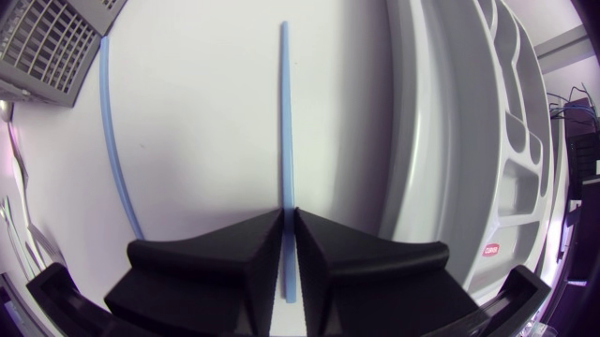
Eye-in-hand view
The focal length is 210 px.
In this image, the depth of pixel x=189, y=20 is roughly 0.115 meters.
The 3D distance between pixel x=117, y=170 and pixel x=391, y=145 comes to 0.174 meters.
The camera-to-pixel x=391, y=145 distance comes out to 0.120 meters.
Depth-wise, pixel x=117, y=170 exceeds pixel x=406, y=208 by 0.023 meters.
